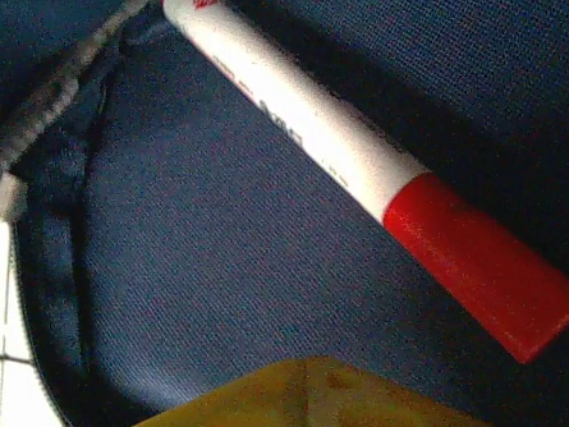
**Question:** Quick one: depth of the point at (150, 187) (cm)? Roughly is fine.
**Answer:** 17

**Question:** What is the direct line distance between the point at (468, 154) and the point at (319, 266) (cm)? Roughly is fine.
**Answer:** 5

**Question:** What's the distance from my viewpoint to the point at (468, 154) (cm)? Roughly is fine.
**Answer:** 12

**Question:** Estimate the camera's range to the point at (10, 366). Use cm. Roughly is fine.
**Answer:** 29

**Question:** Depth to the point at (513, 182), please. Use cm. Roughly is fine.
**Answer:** 12

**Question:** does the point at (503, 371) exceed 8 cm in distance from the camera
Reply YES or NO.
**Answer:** YES.

